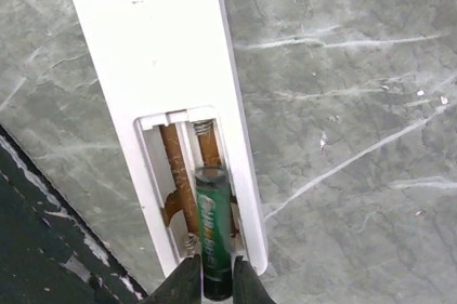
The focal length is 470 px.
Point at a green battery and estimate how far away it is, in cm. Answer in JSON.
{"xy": [213, 188], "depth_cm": 13.1}
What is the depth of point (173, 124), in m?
0.13
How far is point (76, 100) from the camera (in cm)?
14.8
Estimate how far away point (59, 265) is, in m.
0.18
